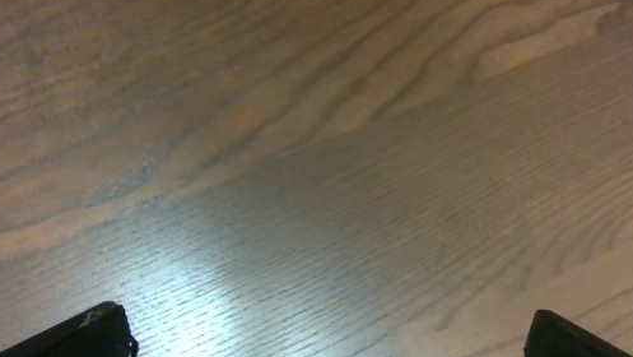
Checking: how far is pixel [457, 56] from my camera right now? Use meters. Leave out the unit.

0.277

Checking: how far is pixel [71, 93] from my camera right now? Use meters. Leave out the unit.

0.233

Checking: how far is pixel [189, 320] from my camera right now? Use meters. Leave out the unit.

0.277

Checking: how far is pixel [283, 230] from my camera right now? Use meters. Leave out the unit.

0.278

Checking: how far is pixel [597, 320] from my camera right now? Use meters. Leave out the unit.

0.356

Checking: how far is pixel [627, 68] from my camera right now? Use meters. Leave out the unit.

0.307

